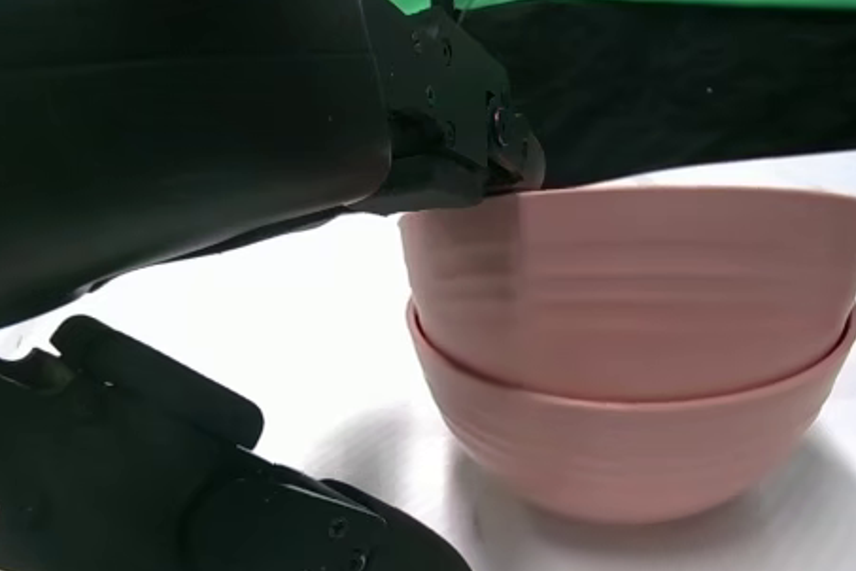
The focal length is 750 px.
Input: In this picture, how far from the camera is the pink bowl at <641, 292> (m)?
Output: 0.154 metres
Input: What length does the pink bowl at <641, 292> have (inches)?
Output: 3.9 inches
